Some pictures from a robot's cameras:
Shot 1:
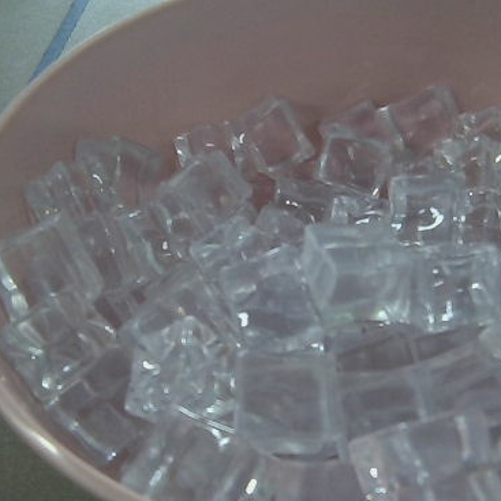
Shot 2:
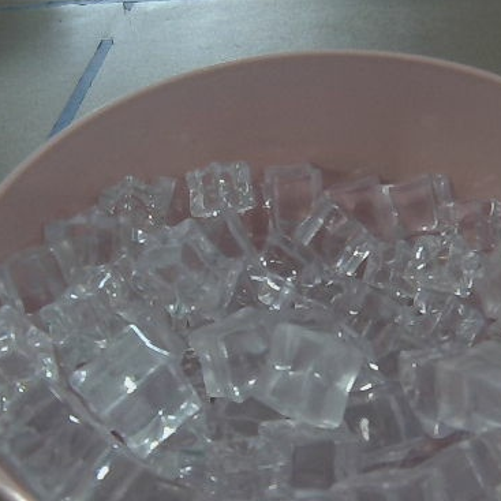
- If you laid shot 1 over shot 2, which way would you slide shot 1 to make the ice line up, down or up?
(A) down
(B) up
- B
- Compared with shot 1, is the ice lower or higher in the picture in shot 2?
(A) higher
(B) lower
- A
